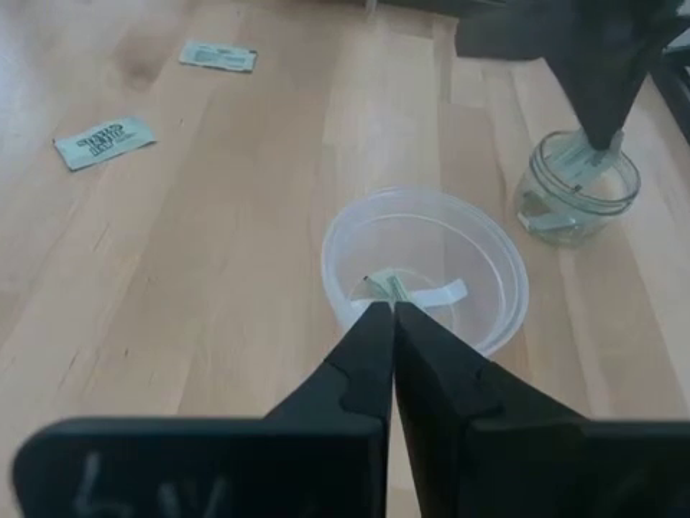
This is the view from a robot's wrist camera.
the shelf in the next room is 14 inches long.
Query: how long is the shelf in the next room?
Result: 14 inches
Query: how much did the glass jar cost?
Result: can't tell from the photo
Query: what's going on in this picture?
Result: black gripper jaws are over a clear round container on a light wooden table, with small pale green packets lying around and a glass jar that another dark tool is reaching into.
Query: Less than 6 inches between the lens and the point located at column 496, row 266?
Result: No.
